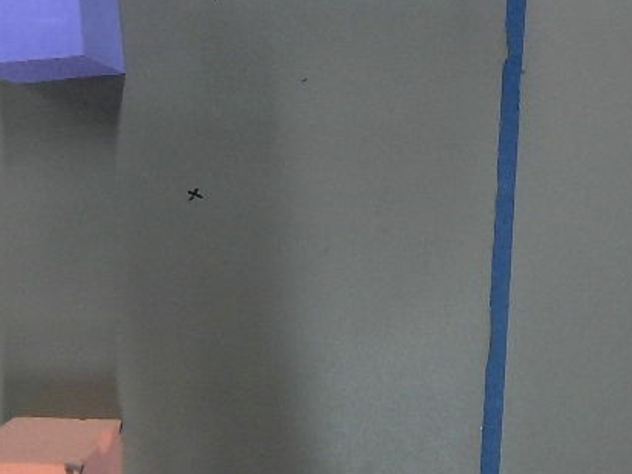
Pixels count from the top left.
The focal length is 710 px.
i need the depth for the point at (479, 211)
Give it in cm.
37.4 cm
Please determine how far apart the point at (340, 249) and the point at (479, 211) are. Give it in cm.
7.7 cm
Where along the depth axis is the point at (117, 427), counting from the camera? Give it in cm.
38.7 cm
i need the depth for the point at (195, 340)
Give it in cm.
38.8 cm
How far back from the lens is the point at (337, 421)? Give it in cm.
38.8 cm
